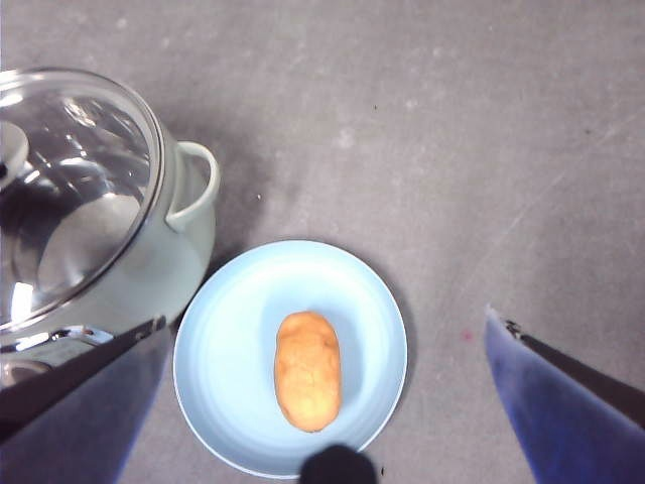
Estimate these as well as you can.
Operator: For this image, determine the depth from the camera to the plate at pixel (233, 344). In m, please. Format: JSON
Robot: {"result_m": 0.414}
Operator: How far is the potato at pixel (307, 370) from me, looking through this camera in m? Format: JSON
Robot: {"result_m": 0.346}
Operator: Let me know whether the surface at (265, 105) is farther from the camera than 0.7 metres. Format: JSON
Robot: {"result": false}
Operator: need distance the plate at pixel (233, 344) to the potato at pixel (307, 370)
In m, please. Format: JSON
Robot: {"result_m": 0.098}
